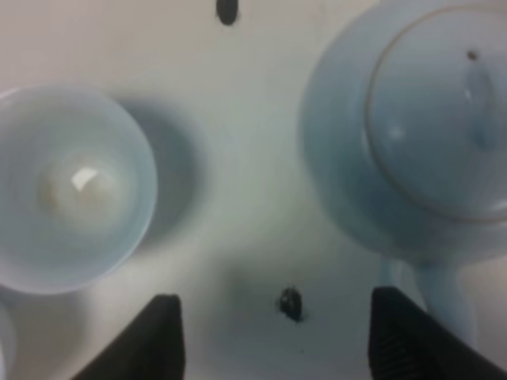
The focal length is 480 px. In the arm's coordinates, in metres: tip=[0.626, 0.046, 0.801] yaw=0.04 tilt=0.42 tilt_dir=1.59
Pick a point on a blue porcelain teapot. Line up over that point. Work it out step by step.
Blue porcelain teapot: at (348, 175)
Spot straight below the gripper: (264, 284)
Error right in the image ≈ 0.031 m
Error up in the image ≈ 0.038 m
Image right, in the arm's axes = (cos(yaw), sin(yaw)) = (cos(0.04), sin(0.04)) = (0.999, 0.040)
Image up, in the arm's axes = (-sin(yaw), cos(yaw)) = (-0.040, 0.999)
Move = error right × image right + error up × image up = 0.031 × (0.999, 0.040) + 0.038 × (-0.040, 0.999) = (0.029, 0.039) m
New position = tip + move = (0.626, 0.046) + (0.029, 0.039) = (0.655, 0.085) m
Length of the move = √(0.029² + 0.039²) = 0.049 m
Lined up before the move (within 0.02 m)? 0.049 ≥ 0.02, so no
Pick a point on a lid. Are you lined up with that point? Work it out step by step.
Lid: at (444, 119)
Spot straight below the gripper: (264, 284)
Error right in the image ≈ 0.063 m
Error up in the image ≈ 0.058 m
Image right, in the arm's axes = (cos(yaw), sin(yaw)) = (cos(0.04), sin(0.04)) = (0.999, 0.040)
Image up, in the arm's axes = (-sin(yaw), cos(yaw)) = (-0.040, 0.999)
Move = error right × image right + error up × image up = 0.063 × (0.999, 0.040) + 0.058 × (-0.040, 0.999) = (0.061, 0.060) m
New position = tip + move = (0.626, 0.046) + (0.061, 0.060) = (0.687, 0.106) m
Length of the move = √(0.061² + 0.060²) = 0.086 m
Lined up (within 0.02 m)? 0.086 ≥ 0.02, so no
